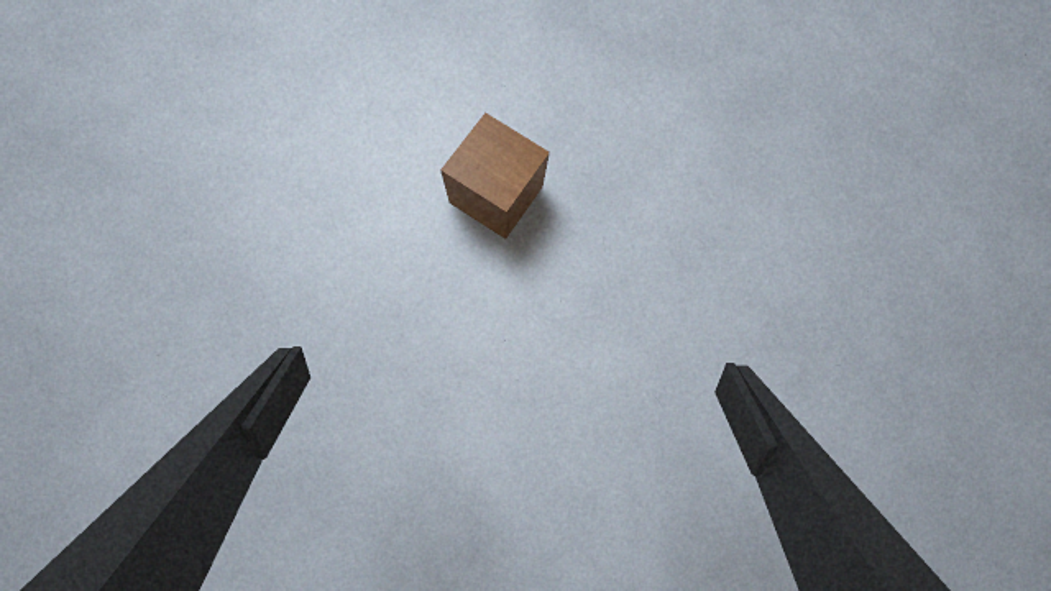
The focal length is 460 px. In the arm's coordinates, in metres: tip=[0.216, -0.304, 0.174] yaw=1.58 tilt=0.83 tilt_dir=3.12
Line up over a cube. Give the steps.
Cube: at (495, 174)
Where the gripper would land if it went straight down: (509, 381)
Gap right in the picture ≈ -0.010 m
Gap up in the picture ≈ 0.085 m
Picture right, in the arm's axes = (cos(yaw), sin(yaw)) = (cos(1.58), sin(1.58)) = (-0.009, 1.000)
Picture up, in the arm's axes = (-sin(yaw), cos(yaw)) = (-1.000, -0.009)
Move = gap right × picture right + gap up × picture up = -0.010 × (-0.009, 1.000) + 0.085 × (-1.000, -0.009) = (-0.085, -0.011) m
Target = tip + move = (0.216, -0.304) + (-0.085, -0.011) = (0.131, -0.315) m
Distance to move = √((-0.085)² + (-0.011)²) = 0.086 m
Lined up to begin with (within 0.02 m)? 0.086 ≥ 0.02, so no
